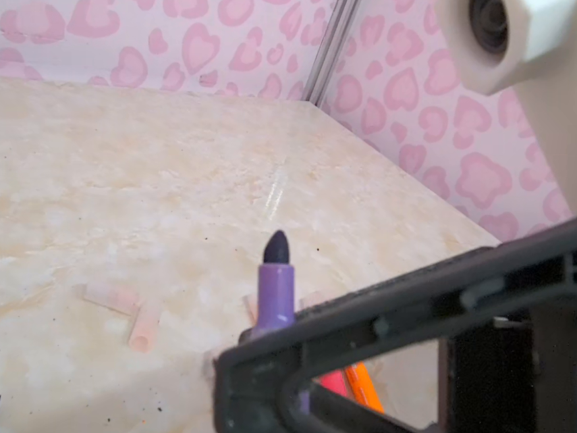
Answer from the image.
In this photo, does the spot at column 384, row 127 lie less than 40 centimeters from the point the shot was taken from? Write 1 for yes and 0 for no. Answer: 0
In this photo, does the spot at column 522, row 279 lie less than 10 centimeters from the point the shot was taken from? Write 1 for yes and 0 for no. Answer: 1
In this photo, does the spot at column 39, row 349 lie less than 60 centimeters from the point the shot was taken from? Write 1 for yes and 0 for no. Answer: 1
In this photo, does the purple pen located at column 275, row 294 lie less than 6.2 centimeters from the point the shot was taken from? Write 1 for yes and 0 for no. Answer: 0
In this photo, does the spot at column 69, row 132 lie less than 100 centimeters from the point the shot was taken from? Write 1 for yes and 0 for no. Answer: 1
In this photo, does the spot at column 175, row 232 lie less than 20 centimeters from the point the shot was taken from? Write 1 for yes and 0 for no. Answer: 0
